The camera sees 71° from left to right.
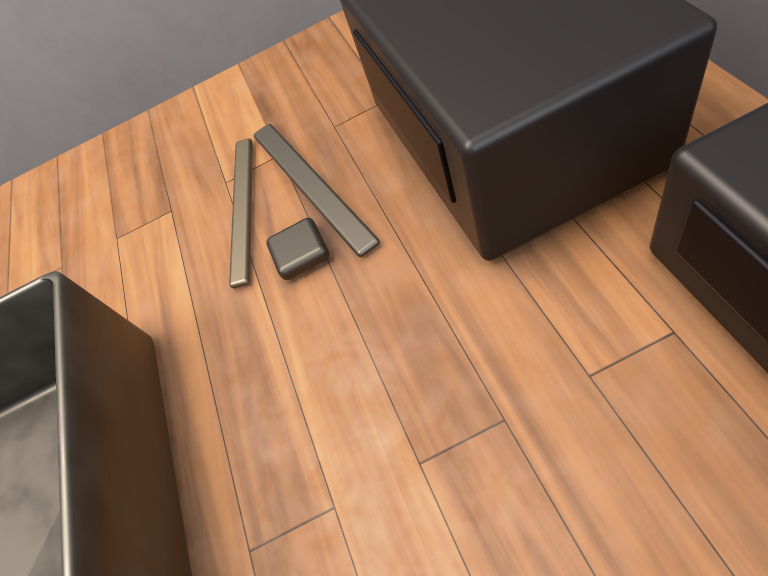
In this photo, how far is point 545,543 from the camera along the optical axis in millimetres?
393

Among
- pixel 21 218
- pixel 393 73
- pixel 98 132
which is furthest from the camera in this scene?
pixel 98 132

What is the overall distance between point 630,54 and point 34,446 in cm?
65.8

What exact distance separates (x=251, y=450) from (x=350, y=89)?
0.491 meters

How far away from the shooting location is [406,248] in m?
0.566

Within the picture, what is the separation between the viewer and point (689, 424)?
0.408 meters

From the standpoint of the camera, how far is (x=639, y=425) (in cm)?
41.7

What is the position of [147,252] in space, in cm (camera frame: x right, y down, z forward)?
(-29.7, -4.5, 66.9)

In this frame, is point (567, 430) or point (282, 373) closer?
point (567, 430)

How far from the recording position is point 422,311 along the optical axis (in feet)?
1.709

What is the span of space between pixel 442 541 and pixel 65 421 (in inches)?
11.66

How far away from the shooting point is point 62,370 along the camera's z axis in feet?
1.368

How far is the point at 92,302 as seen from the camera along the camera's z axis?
504 mm

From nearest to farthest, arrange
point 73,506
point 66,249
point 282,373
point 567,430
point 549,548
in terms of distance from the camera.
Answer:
point 73,506 → point 549,548 → point 567,430 → point 282,373 → point 66,249

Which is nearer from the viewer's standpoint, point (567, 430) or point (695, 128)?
point (567, 430)

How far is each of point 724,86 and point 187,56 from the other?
6.034 ft

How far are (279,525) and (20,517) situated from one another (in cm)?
26.6

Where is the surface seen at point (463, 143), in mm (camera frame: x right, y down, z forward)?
(60, -109, 403)

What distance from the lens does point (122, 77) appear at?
1894 mm

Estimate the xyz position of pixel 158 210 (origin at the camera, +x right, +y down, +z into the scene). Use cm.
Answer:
(-29.8, -10.3, 70.6)

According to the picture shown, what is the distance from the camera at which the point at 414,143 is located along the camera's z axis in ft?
1.760

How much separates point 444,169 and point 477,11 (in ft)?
0.488

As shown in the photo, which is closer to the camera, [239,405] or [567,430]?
[567,430]
